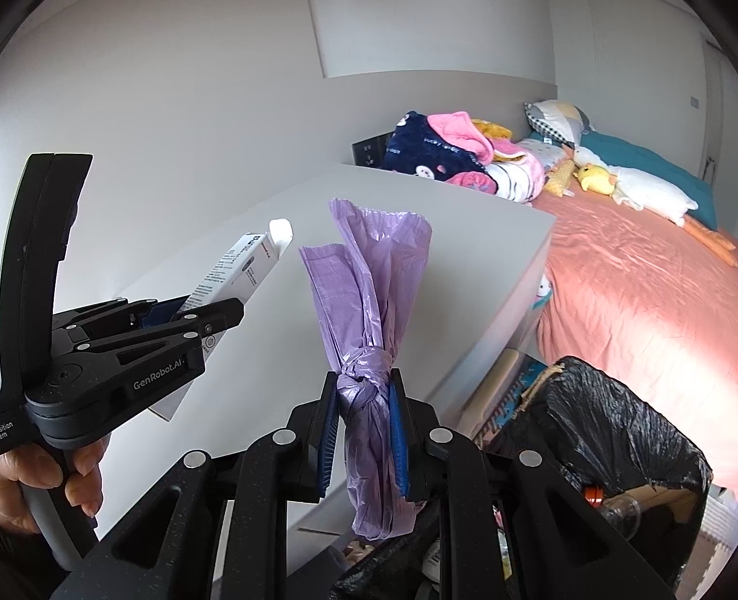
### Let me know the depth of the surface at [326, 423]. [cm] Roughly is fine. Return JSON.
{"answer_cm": 8}

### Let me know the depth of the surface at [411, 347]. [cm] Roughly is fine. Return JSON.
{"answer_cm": 25}

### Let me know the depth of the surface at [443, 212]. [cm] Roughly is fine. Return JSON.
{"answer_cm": 41}

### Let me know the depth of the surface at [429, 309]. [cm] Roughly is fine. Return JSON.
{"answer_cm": 27}

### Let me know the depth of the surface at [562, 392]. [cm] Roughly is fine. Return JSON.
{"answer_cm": 31}

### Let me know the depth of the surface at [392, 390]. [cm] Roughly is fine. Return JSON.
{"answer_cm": 10}

